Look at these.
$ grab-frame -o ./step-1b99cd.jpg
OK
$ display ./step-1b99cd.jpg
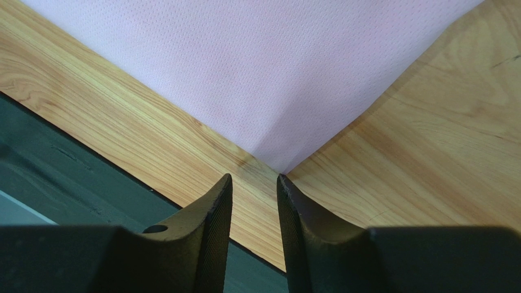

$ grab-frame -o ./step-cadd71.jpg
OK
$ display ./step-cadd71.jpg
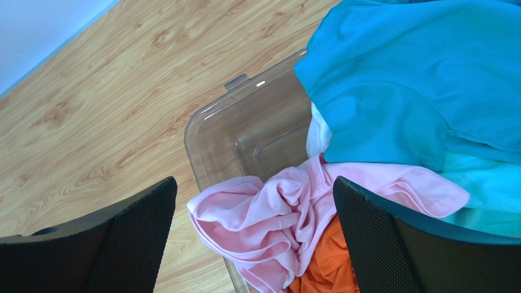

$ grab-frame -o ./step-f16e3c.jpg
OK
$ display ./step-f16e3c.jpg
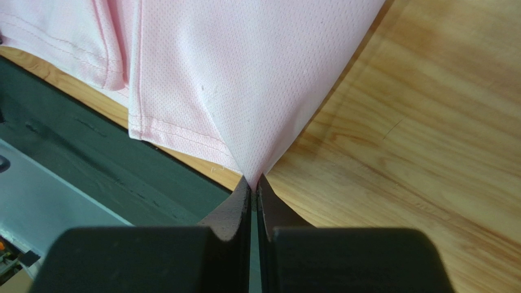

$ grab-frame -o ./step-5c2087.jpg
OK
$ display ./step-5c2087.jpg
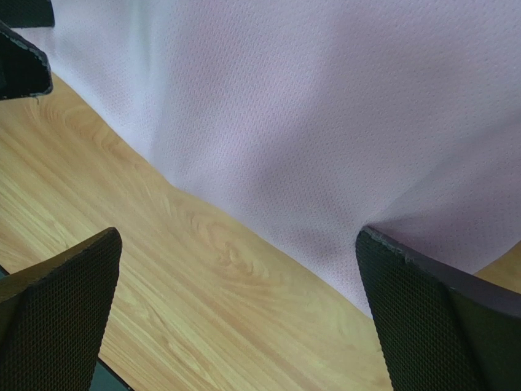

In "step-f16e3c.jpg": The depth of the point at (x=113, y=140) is 20.3 cm.
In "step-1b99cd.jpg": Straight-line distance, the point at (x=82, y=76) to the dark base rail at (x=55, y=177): 10.8 cm.
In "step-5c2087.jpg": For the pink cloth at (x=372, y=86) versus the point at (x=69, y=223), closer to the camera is the pink cloth at (x=372, y=86).
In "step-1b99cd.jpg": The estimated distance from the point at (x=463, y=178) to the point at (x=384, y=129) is 4.4 cm.
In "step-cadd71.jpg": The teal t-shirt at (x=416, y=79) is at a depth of 26.5 cm.
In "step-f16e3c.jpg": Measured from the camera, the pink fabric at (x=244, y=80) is 12.5 cm away.
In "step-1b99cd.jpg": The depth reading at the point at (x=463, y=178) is 12.1 cm.
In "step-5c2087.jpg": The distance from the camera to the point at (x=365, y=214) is 15.1 cm.
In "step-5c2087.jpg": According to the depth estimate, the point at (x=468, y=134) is 12.5 cm from the camera.
